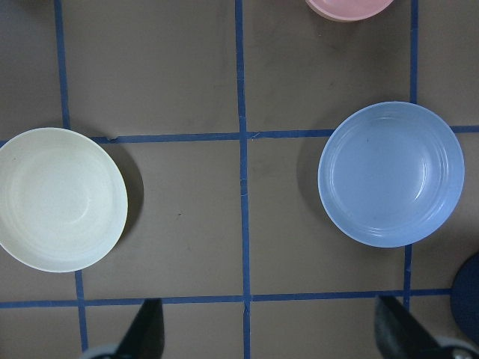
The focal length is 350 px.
the blue plate seen at (x=390, y=173) alignment move from the tool axis = 198 mm right and 30 mm up.
gripper tip distance to the white plate seen at (x=60, y=197) = 430 mm.
remaining stroke from the gripper tips to the blue plate seen at (x=390, y=173) = 339 mm.
